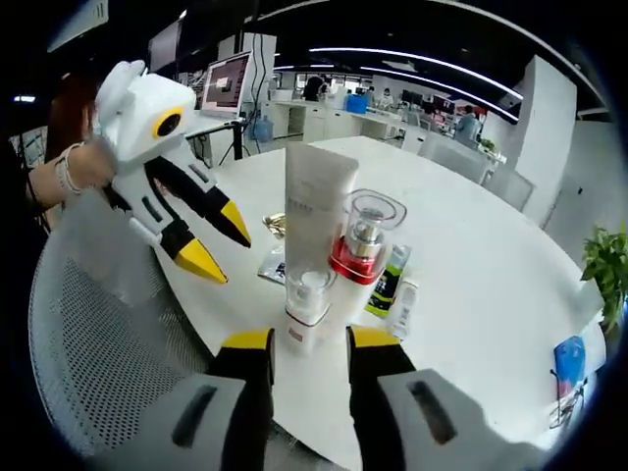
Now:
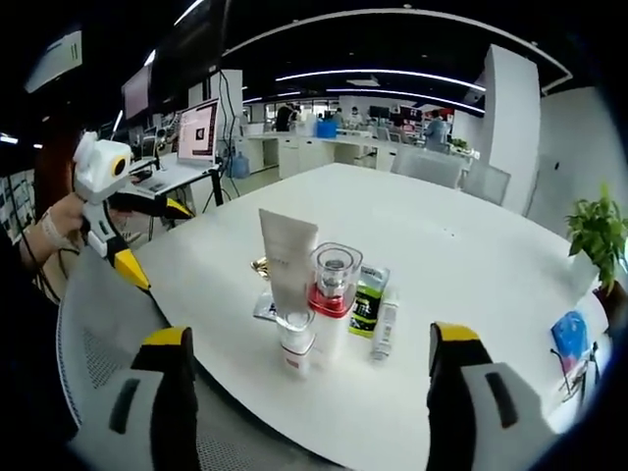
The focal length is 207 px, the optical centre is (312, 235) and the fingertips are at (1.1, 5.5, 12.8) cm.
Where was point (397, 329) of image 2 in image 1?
[413, 313]
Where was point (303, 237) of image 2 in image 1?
[337, 178]
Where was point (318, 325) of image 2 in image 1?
[336, 292]
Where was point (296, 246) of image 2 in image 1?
[326, 189]
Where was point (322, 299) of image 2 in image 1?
[348, 258]
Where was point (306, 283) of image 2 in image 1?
[331, 236]
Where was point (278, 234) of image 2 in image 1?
[306, 170]
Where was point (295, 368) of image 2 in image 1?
[298, 341]
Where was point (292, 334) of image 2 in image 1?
[305, 297]
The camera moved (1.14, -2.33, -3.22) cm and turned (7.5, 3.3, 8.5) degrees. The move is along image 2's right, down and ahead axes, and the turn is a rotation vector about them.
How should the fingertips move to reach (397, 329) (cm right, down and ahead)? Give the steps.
Match in image 1: (413, 313)
Lens distortion: too large to triangulate
Depth by eye ~ 26.6 cm
Right of the camera ~ 12.7 cm
Down from the camera ~ 13.9 cm
From the fingertips = (right, down, depth) - fingertips = (12.7, 13.9, 26.6) - (1.1, 5.5, 12.8) = (11.6, 8.4, 13.8) cm
Is that point where the fingertips would close? no
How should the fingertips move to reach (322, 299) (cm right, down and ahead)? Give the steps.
Match in image 1: (348, 258)
Lens distortion: small
With the camera's turn undone = (348, 258) rotated by (-7.5, -3.3, -8.5) degrees = (342, 281)
Parallax in x = 342 - 322 = 20 px
Pixels from centre = 342 - 312 = 30 px
Depth = (focal length * move right - pixels from centre * move ahead) / parallax = (207 * 1.14 - 30 * (-3.22)) / 20 = (235.98 - (-96.6)) / 20 = 332.58 / 20 = 16.6 cm
Right of the camera ~ 0.8 cm
Down from the camera ~ 5.3 cm
From the fingertips = (right, down, depth) - fingertips = (0.8, 5.3, 16.6) - (1.1, 5.5, 12.8) = (-0.3, -0.2, 3.8) cm
Is that point where the fingertips would close? no
